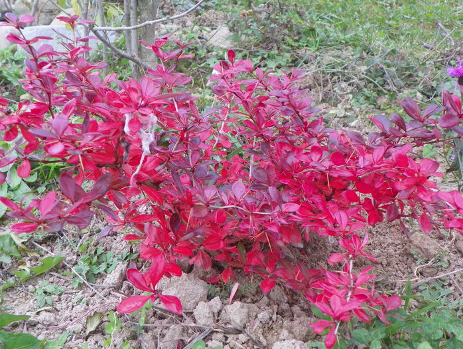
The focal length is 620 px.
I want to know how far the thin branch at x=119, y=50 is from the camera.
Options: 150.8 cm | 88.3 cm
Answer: 88.3 cm
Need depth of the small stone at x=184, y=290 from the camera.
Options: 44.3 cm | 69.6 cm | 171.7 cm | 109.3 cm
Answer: 69.6 cm
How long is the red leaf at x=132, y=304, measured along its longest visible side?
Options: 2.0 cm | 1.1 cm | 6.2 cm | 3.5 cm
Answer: 3.5 cm
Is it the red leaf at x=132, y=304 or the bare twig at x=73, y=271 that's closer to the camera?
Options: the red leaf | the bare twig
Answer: the red leaf
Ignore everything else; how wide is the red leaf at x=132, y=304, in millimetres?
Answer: 14 mm
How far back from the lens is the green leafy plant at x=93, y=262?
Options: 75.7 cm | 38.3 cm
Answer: 75.7 cm
